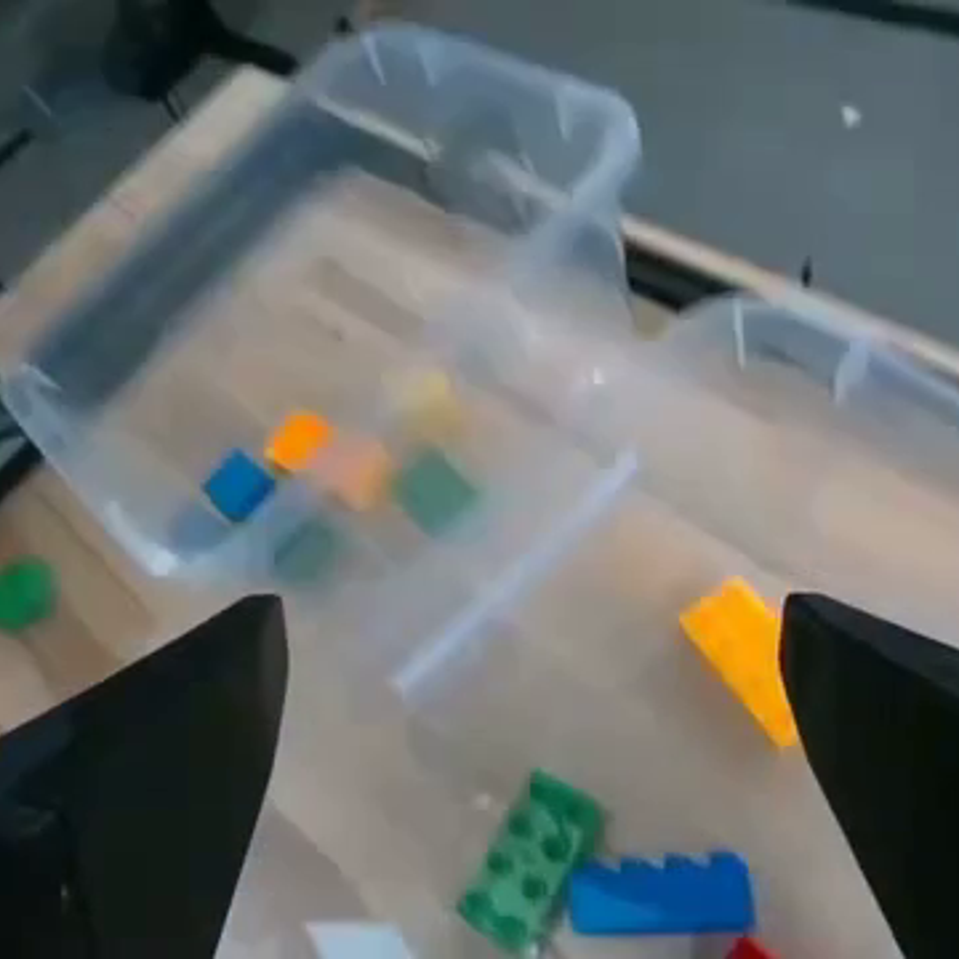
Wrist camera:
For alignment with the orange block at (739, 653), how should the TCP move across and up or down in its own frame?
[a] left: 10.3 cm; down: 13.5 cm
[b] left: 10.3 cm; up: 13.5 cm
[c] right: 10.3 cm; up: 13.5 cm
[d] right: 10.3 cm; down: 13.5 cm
d
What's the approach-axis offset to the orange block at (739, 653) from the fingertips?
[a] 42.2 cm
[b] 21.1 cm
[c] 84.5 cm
b
